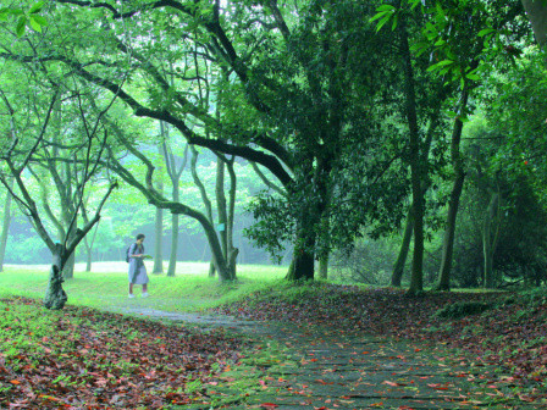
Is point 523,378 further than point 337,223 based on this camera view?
No

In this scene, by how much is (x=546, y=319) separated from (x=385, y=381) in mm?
4205

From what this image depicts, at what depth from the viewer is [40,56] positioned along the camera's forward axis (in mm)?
10473

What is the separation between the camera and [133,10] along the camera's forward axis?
12.2 m

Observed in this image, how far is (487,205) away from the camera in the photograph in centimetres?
1833

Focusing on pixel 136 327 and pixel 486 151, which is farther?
pixel 486 151

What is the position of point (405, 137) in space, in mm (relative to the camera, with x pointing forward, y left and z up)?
(12936, -2803, 1432)

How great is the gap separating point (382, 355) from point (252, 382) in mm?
2514

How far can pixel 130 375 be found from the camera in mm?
6232

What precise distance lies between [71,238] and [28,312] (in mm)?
4339

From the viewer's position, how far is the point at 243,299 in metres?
16.6

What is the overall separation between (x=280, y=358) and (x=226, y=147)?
876 cm

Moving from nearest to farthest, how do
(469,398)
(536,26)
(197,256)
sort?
(469,398)
(536,26)
(197,256)

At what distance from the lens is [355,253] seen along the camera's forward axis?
22.4m

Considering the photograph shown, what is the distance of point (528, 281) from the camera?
61.2ft

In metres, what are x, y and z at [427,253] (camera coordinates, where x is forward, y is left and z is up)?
(19.85, -5.02, -1.57)

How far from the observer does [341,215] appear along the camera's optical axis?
12.8m

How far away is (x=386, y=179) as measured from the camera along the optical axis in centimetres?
1287

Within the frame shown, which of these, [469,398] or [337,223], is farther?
[337,223]

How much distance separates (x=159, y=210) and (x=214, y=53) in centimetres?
1411

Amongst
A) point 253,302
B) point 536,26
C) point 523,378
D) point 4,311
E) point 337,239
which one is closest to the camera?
point 523,378

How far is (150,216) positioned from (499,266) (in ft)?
106

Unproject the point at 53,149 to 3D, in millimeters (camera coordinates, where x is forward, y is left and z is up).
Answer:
(23552, 8358, 2109)
